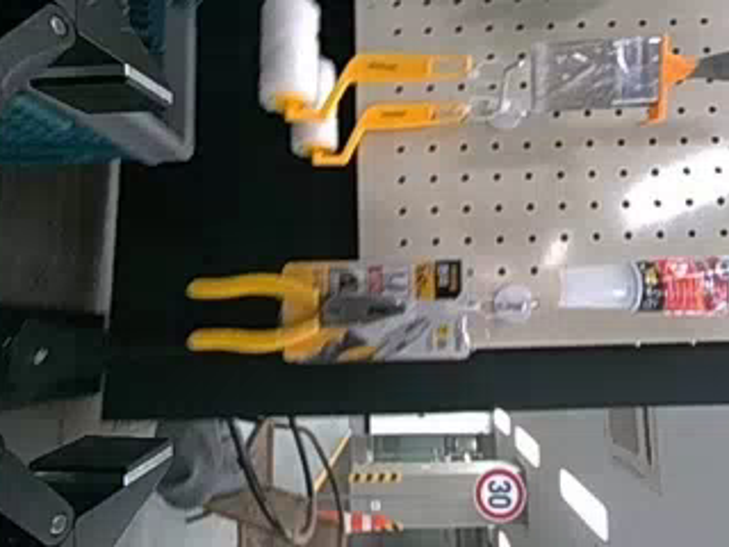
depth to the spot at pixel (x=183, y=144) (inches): 14.1
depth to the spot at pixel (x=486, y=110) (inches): 17.6
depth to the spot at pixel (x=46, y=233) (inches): 17.6
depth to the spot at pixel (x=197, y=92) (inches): 20.7
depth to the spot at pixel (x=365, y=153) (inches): 18.0
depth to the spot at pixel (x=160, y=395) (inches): 19.6
